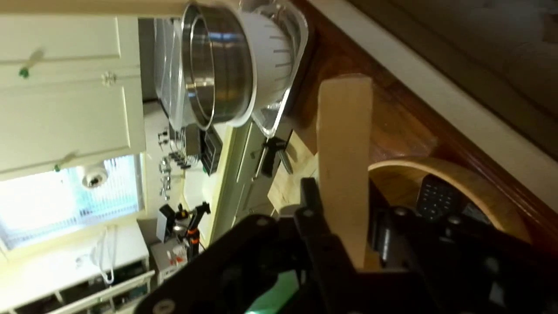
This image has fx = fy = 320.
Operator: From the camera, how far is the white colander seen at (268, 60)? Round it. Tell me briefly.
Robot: Looks like 65 centimetres.
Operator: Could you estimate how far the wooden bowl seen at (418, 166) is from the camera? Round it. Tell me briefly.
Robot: Approximately 42 centimetres.
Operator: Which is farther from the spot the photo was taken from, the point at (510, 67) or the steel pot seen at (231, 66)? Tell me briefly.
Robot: the point at (510, 67)
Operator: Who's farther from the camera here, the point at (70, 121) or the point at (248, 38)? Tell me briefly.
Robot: Probably the point at (70, 121).
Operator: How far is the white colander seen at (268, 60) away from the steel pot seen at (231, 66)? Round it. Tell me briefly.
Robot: roughly 8 centimetres
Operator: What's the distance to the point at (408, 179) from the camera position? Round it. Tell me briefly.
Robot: Estimated at 54 centimetres.
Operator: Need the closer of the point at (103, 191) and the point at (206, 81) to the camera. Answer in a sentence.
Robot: Pretty sure it's the point at (206, 81).
